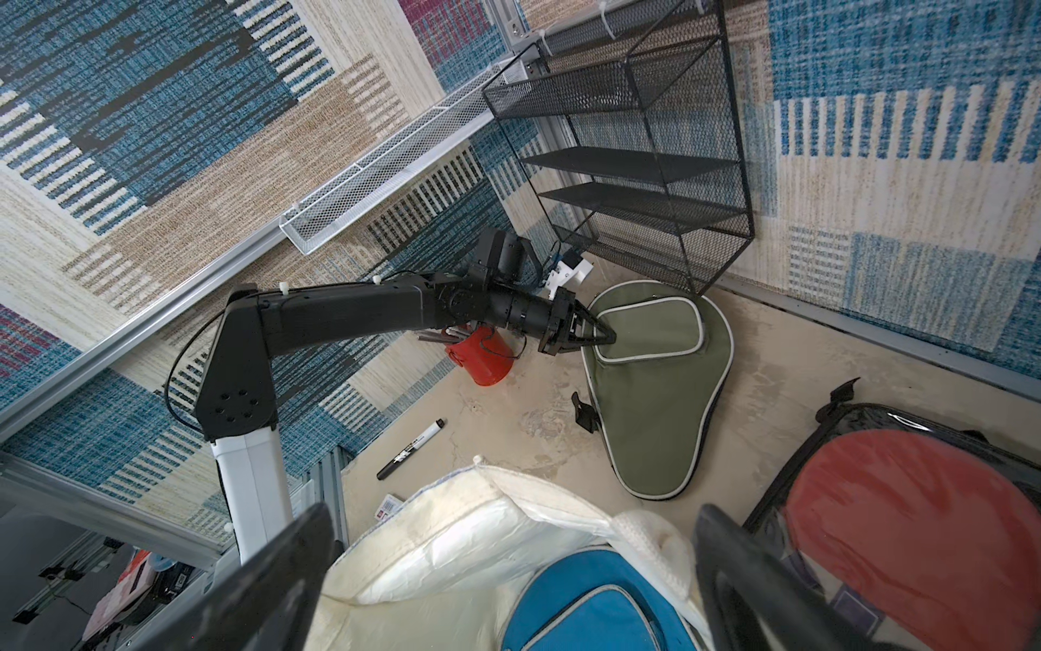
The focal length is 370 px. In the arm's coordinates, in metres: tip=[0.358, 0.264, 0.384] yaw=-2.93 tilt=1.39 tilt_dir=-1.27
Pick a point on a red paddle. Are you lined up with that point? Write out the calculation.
Red paddle: at (902, 496)
Where the gripper would land if it went straight down: below the picture
Gap right in the picture: about 0.207 m
Gap up in the picture: about 0.120 m
Picture right, in the arm's axes = (cos(yaw), sin(yaw)) = (cos(-2.93), sin(-2.93)) = (-0.978, -0.210)
Picture up, in the arm's axes = (-sin(yaw), cos(yaw)) = (0.210, -0.978)
Move = gap right * picture right + gap up * picture up = 0.207 * (-0.978, -0.210) + 0.120 * (0.210, -0.978) = (-0.177, -0.161) m
Target = tip + move = (0.358, 0.264) + (-0.177, -0.161) = (0.181, 0.103) m
Distance to move = sqrt((-0.177)^2 + (-0.161)^2) = 0.239 m
Lined up (within 0.02 m)? 0.239 >= 0.02, so no
